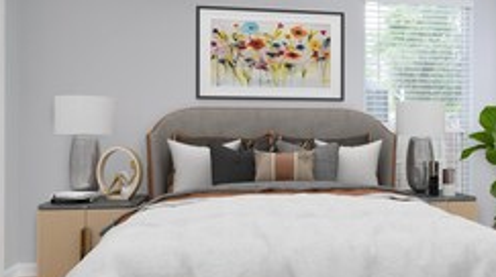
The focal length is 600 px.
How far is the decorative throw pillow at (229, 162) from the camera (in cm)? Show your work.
Opposite edges: (210, 164), (255, 164)
True size ≈ 29.6 cm
Size in the image = 255 − 210 = 45 px
Depth = focal length × true size / size in the image = 600 × 29.6 / 45 = 394.7 cm
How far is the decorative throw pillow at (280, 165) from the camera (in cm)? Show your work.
Opposite edges: (254, 166), (312, 165)
True size ≈ 37.6 cm
Size in the image = √((312 − 254)² + (166 − 165)²) = 58 px
Depth = focal length × true size / size in the image = 600 × 37.6 / 58 = 389.0 cm
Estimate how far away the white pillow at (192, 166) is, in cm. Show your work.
Opposite edges: (175, 139), (175, 193)
True size ≈ 35.8 cm
Size in the image = 193 − 139 = 54 px
Depth = focal length × true size / size in the image = 600 × 35.8 / 54 = 397.8 cm
